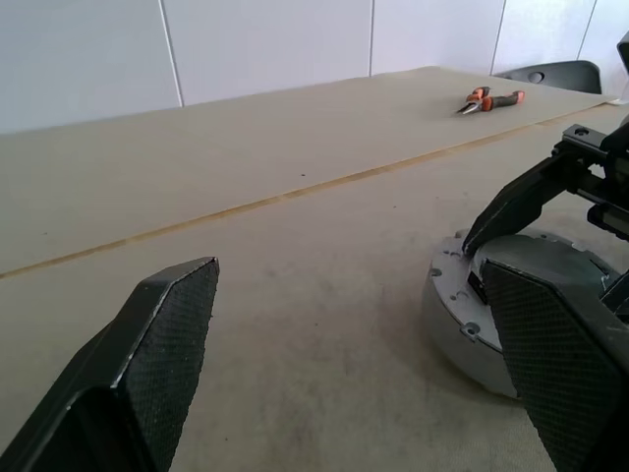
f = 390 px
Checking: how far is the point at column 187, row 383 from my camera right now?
~0.079 m

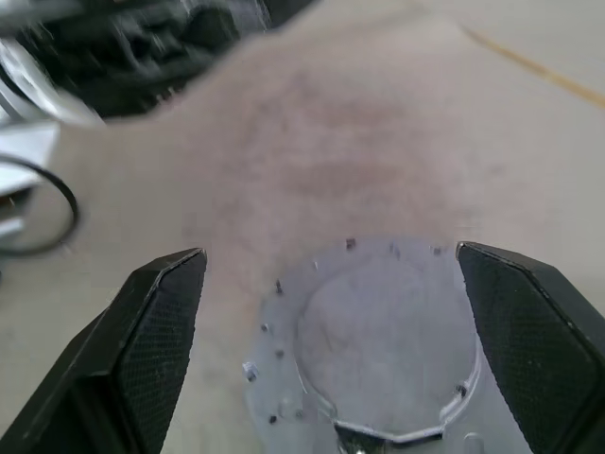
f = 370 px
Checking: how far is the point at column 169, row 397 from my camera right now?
~0.073 m

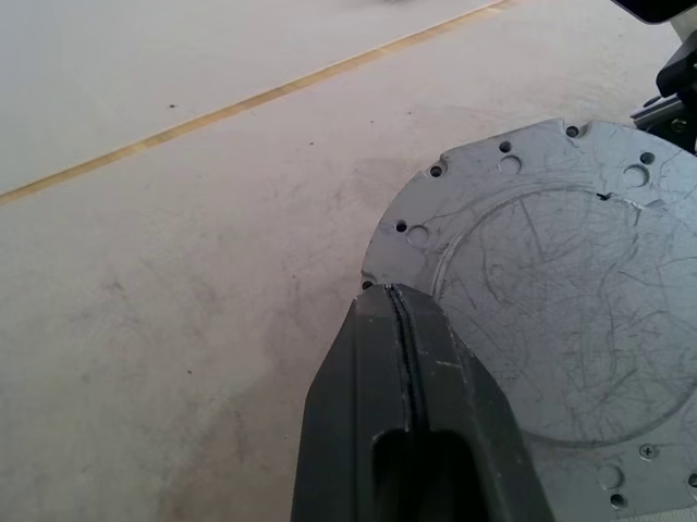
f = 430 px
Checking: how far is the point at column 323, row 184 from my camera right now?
~0.213 m

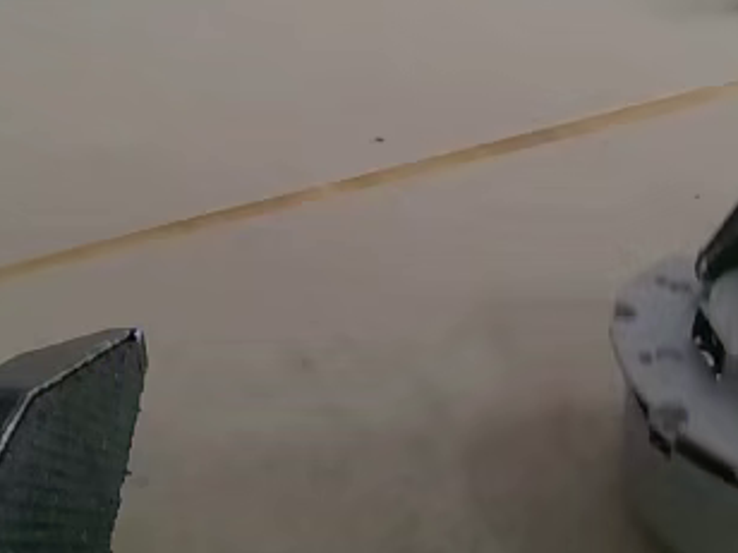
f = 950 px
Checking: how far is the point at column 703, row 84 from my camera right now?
~0.444 m

